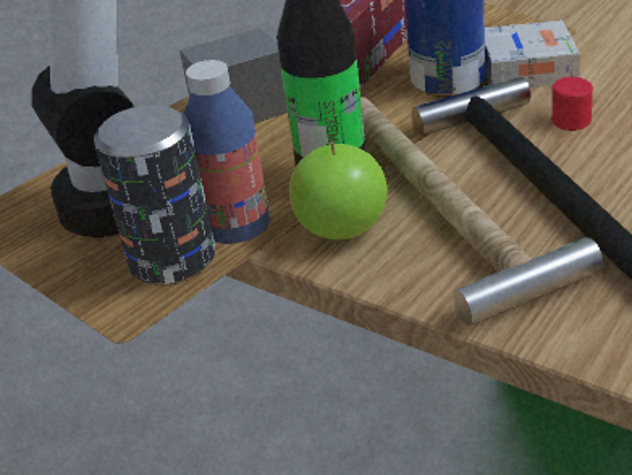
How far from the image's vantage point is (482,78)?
0.963m

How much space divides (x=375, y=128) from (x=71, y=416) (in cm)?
127.0

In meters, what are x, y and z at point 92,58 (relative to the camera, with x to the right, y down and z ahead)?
(-0.164, -0.132, 0.768)

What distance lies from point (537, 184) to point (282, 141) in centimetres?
24.5

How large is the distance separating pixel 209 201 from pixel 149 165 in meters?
0.088

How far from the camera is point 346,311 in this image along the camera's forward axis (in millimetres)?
760

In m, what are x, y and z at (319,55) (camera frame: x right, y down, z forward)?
(0.002, -0.137, 0.765)

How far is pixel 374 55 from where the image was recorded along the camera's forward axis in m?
1.001

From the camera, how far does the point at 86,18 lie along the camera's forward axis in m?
0.750

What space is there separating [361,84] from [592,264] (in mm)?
355

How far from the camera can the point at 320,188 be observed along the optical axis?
76.0 cm

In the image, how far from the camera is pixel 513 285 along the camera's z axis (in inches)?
27.55

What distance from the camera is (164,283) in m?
0.777

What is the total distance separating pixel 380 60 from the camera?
1.017m

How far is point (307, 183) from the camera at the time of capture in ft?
2.513

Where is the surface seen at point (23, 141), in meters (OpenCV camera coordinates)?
(-0.773, -0.259, 2.803)
